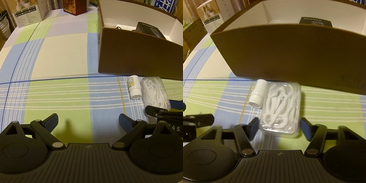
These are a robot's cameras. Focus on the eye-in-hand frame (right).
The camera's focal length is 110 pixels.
Which is farther away in this picture, the large brown cardboard box near 309,53 or the small white bottle near 259,93?
The small white bottle.
Length of the small white bottle near 259,93? Report lengths in cm.
~5.2 centimeters.
